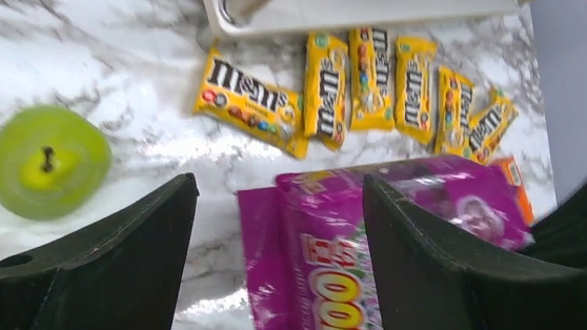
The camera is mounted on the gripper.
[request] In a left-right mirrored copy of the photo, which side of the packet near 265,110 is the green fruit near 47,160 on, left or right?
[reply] Right.
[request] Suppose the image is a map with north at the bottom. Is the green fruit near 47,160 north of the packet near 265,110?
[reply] Yes.
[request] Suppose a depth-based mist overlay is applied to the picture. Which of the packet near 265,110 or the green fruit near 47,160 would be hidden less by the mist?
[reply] The green fruit.
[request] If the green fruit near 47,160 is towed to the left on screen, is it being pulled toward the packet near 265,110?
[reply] No.
